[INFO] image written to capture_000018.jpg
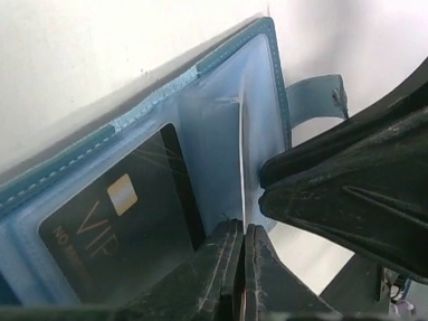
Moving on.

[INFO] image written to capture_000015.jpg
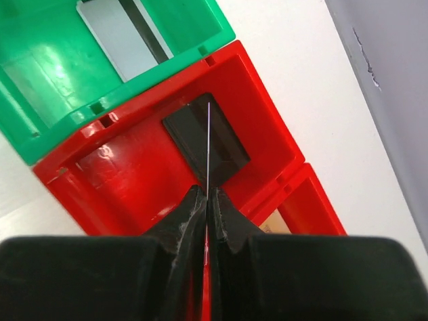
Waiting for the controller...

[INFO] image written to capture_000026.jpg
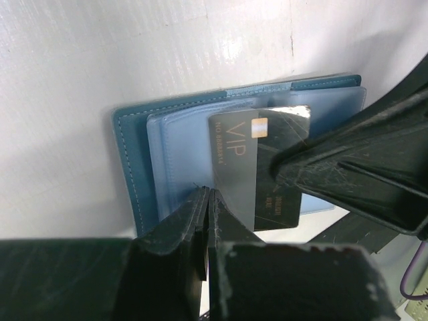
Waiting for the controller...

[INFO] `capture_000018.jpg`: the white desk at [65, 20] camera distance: 129 mm
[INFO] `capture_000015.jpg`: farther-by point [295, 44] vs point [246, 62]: 134 mm
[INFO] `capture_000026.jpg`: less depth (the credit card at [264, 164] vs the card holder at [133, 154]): the card holder
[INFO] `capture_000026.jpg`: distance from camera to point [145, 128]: 121 mm
